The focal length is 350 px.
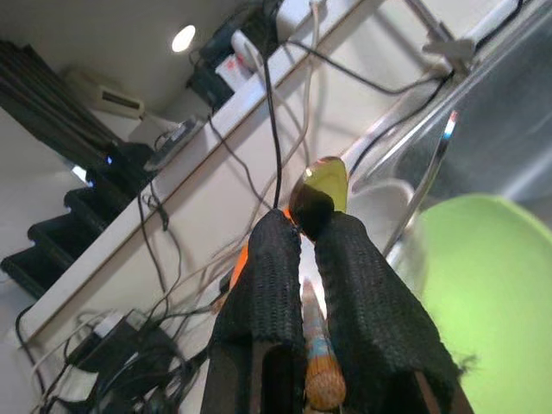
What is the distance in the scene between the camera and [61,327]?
686mm

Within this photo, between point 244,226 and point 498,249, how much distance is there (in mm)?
478

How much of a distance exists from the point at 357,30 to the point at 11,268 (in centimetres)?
79.7

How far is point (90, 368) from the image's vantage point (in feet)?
1.800

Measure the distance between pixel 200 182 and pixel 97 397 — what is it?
357 millimetres

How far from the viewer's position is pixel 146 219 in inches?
24.38

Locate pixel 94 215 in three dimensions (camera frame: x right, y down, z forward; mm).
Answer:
(-365, 13, 682)

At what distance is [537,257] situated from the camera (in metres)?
0.163

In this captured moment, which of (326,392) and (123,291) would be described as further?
(123,291)

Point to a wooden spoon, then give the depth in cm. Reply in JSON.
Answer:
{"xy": [319, 195], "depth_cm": 10.0}

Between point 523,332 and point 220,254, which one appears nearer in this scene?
point 523,332

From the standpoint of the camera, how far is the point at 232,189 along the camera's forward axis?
632 mm

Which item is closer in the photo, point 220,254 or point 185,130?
point 185,130

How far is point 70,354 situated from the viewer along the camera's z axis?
0.586 metres

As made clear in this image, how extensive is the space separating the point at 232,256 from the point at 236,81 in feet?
1.054

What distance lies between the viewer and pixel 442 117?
51.8 centimetres

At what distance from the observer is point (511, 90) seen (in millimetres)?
513

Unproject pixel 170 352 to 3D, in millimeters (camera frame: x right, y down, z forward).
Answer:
(-185, 243, 585)
